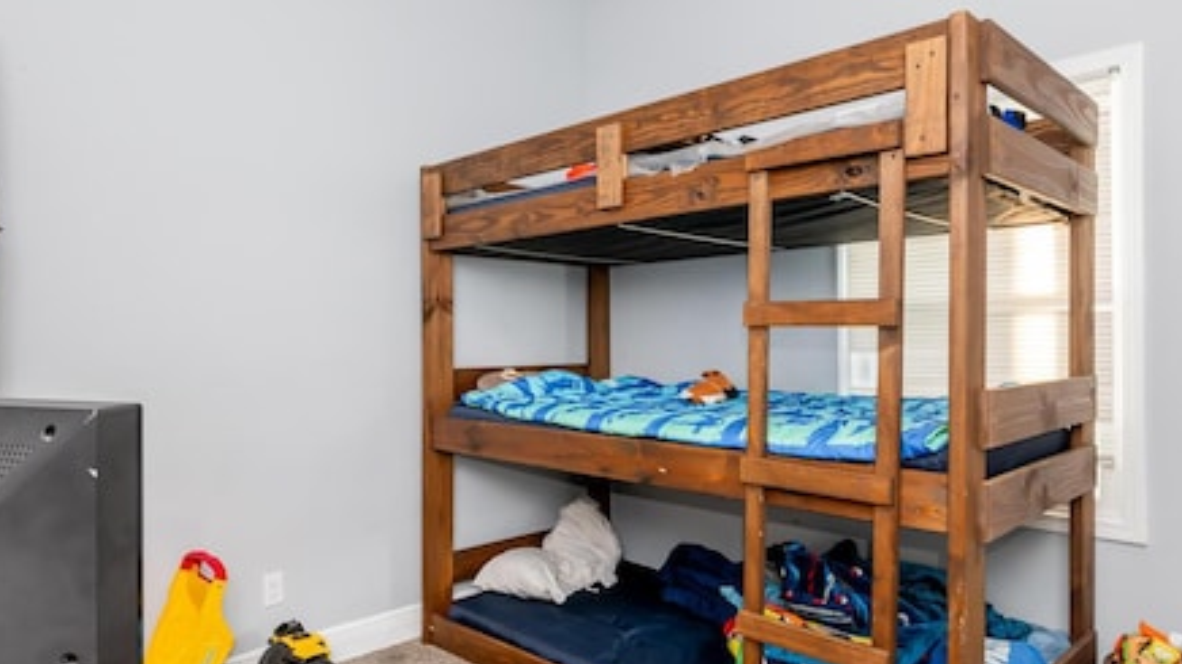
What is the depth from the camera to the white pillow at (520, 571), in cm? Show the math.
Opposite edges: (473, 579), (568, 594)
Real size parallel to the image plane: about 34.7 cm
Size in pixels = sqrt((568 - 473)^2 + (594 - 579)^2) = 96 px
Focal length: about 790 px
Depth = focal length * real size / size in pixels = 790 * 34.7 / 96 = 285.6 cm
